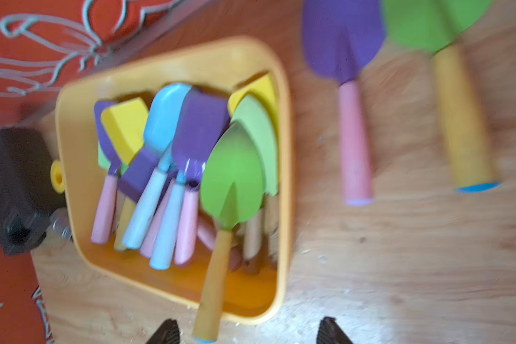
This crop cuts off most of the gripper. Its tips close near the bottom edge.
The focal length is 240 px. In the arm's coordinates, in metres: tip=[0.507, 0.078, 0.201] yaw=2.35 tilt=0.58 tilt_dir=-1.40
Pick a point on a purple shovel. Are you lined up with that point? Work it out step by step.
Purple shovel: pixel (344, 30)
Where the gripper would land: (330, 225)
Offset right in the picture ≈ 0.005 m
Offset up in the picture ≈ 0.173 m
Picture right, in the arm's axes = (cos(yaw), sin(yaw)) = (cos(2.35), sin(2.35)) = (-0.703, 0.711)
Picture up, in the arm's axes = (-sin(yaw), cos(yaw)) = (-0.711, -0.703)
Move = offset right × picture right + offset up × picture up = 0.005 × (-0.703, 0.711) + 0.173 × (-0.711, -0.703) = (-0.127, -0.118) m
Goal = tip + move = (0.507, 0.078) + (-0.127, -0.118) = (0.380, -0.040) m
Length of the move = √((-0.127)² + (-0.118)²) = 0.173 m
Lined up (within 0.02 m)? 0.173 ≥ 0.02, so no
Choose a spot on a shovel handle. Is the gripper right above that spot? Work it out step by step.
Shovel handle: pixel (355, 154)
Where the gripper would land: (330, 225)
Offset right in the picture ≈ 0.023 m
Offset up in the picture ≈ 0.069 m
Picture right, in the arm's axes = (cos(yaw), sin(yaw)) = (cos(2.35), sin(2.35)) = (-0.703, 0.711)
Picture up, in the arm's axes = (-sin(yaw), cos(yaw)) = (-0.711, -0.703)
Move = offset right × picture right + offset up × picture up = 0.023 × (-0.703, 0.711) + 0.069 × (-0.711, -0.703) = (-0.065, -0.032) m
Goal = tip + move = (0.507, 0.078) + (-0.065, -0.032) = (0.442, 0.046) m
Length of the move = √((-0.065)² + (-0.032)²) = 0.072 m
Lined up (within 0.02 m)? 0.072 ≥ 0.02, so no
